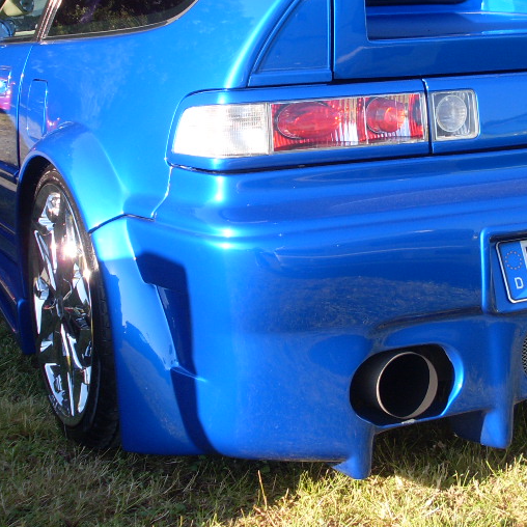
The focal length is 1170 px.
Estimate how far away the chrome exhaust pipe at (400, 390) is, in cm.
209.0
